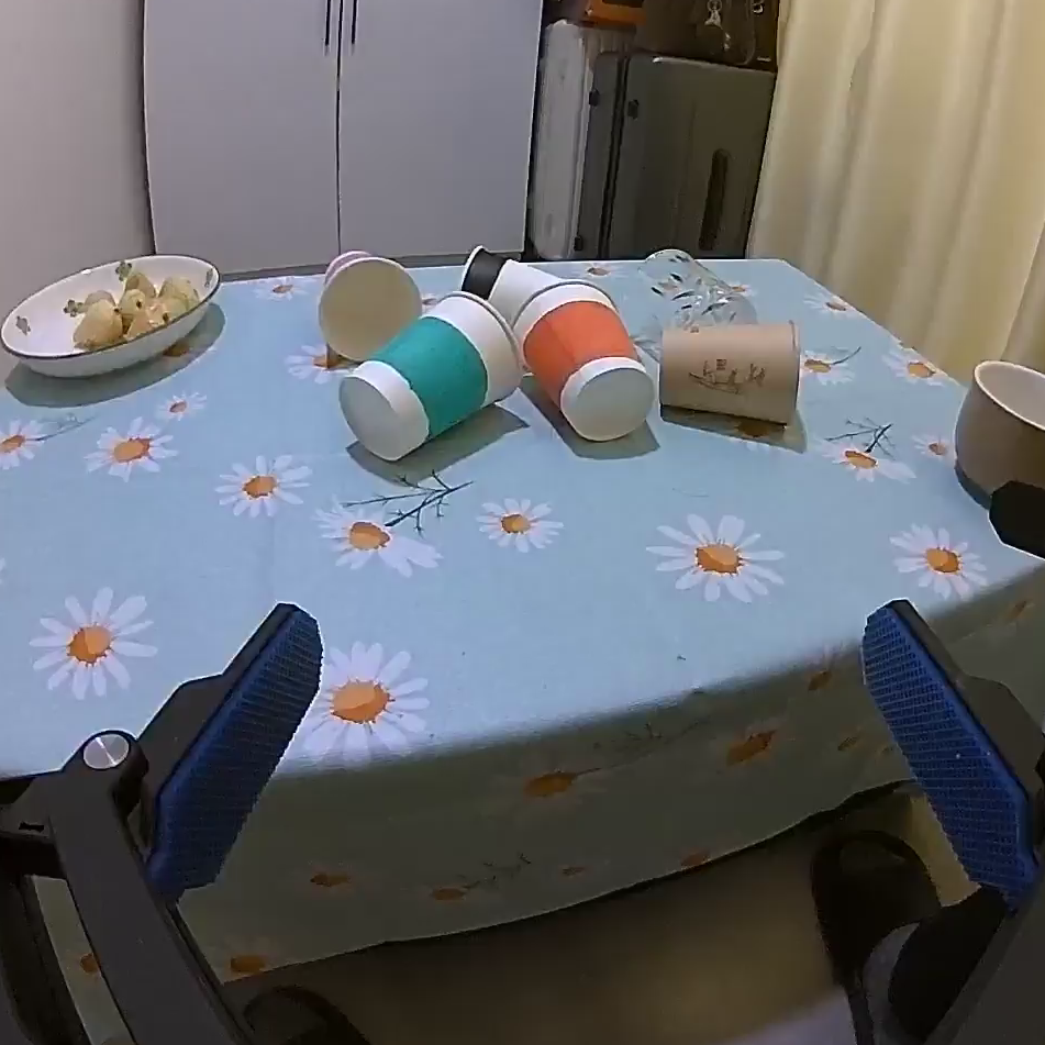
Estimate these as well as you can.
To push the beige mug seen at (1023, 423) out of the shot without it ever being centred, should the camera turn right or left? left
Which side of the brown cup seen at (712, 368) would I tap, right or left as seen in the image, to move it farther from the beige mug? right
Which way should the brown cup seen at (712, 368) slide to get closer to the centre of the photo, right or left? left
